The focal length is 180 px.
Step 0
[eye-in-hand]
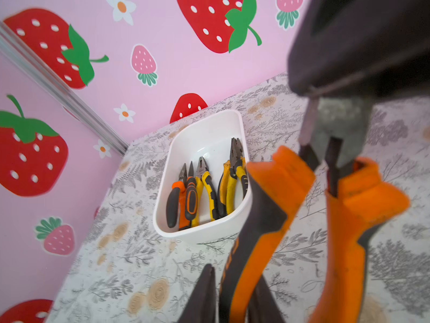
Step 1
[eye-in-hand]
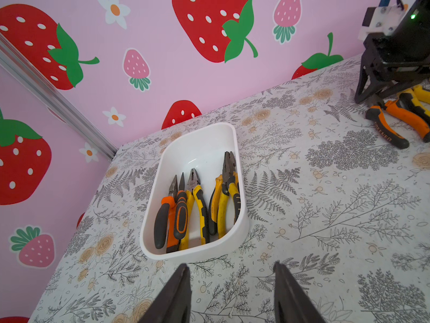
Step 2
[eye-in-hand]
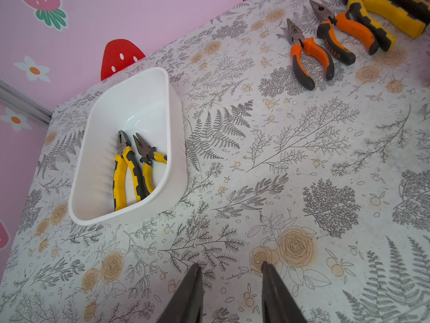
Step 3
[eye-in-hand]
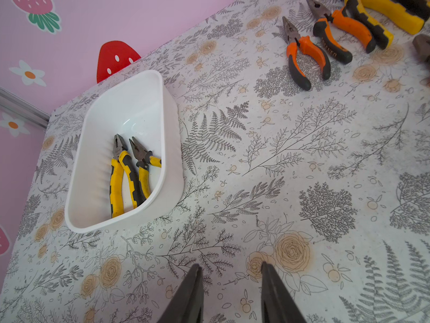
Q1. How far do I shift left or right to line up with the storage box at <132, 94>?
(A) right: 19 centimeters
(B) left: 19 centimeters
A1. (B) left: 19 centimeters

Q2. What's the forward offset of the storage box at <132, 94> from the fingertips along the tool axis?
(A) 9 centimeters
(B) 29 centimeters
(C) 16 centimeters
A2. (B) 29 centimeters

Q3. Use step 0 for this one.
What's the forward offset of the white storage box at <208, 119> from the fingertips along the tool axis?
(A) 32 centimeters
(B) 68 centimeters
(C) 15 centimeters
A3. (A) 32 centimeters

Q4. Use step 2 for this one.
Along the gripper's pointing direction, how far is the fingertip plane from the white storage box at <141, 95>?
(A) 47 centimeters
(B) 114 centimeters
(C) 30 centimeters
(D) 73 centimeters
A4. (C) 30 centimeters

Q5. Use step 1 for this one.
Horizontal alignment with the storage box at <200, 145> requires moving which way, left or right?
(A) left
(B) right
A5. (A) left

